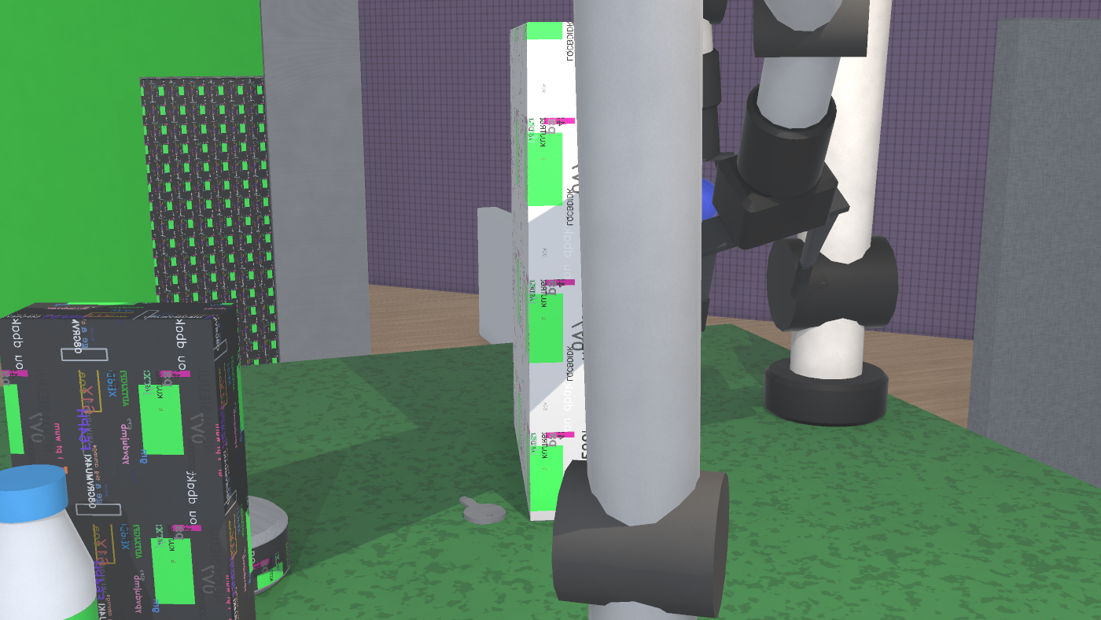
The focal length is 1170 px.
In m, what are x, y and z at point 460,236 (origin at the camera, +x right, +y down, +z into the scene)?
(-0.357, -0.292, 4.634)

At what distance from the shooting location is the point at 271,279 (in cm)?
333.9

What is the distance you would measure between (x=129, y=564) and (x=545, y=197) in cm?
31.6

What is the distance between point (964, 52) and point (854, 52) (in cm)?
339.8

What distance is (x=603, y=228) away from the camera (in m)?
0.38

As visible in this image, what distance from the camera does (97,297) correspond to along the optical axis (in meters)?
3.97

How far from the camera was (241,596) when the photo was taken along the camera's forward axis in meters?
0.57

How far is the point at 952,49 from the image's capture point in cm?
373.1

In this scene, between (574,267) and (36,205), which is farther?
(36,205)

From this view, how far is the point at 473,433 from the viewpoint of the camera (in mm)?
933

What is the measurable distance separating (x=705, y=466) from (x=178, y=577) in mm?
421

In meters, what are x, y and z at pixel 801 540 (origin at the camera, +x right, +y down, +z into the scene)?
(0.156, 0.143, 0.724)

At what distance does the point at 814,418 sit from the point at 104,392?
58.8 cm

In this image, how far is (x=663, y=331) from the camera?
0.38 metres

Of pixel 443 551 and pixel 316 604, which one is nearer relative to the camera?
pixel 316 604

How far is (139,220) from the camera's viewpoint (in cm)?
412.1

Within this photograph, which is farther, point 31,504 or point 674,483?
point 31,504
